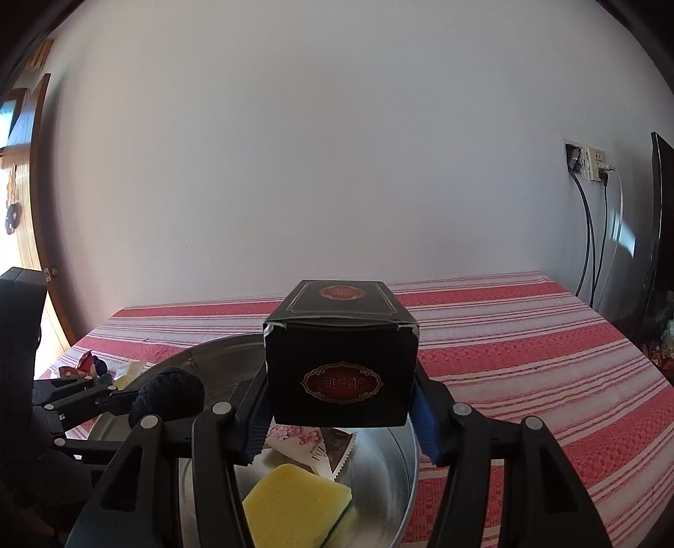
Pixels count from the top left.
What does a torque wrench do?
It tightens a bolt or nut to a chosen torque.
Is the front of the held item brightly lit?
No, its front is in shadow and looks quite dark.
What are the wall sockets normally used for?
They supply electricity to devices that are plugged in.
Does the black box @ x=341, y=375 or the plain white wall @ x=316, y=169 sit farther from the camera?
The plain white wall.
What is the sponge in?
A round metal basin.
